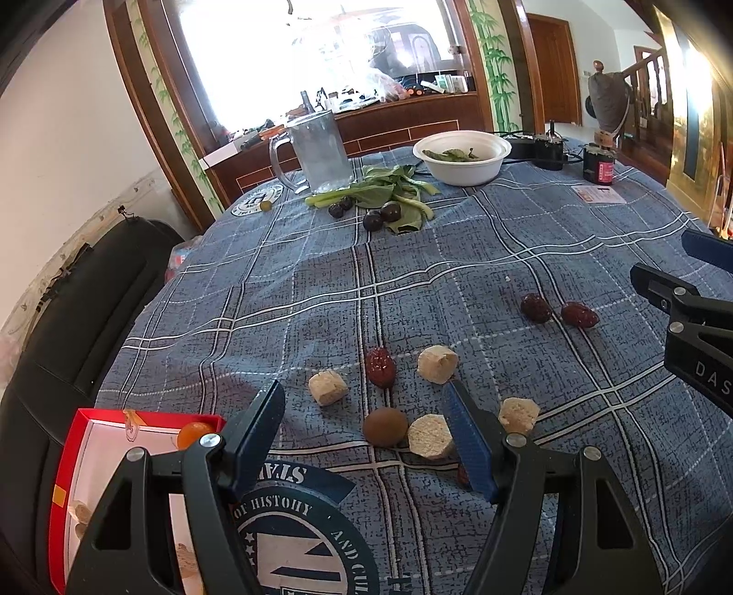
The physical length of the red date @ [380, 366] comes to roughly 29 millimeters.
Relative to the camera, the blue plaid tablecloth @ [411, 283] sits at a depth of 247 millimeters.
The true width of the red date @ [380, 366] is 21 millimeters.
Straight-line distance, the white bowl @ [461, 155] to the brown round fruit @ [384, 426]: 377 millimeters.
